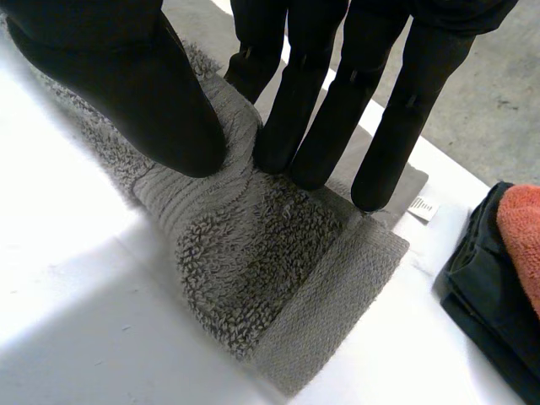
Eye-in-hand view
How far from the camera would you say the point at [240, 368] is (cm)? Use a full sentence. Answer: The depth of the point at [240, 368] is 11.9 cm.
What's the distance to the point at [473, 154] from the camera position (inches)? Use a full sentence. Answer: Along the camera's viewing axis, the point at [473, 154] is 19.8 in out.
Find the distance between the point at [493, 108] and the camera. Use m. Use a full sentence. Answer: The point at [493, 108] appears at a camera distance of 0.468 m.
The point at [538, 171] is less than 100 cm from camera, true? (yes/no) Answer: Yes
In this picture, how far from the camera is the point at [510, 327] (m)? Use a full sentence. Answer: The point at [510, 327] is at a depth of 0.176 m.
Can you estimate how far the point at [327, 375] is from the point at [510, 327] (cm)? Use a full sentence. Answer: In the real scene, the point at [510, 327] and the point at [327, 375] are separated by 11.1 cm, point to point.
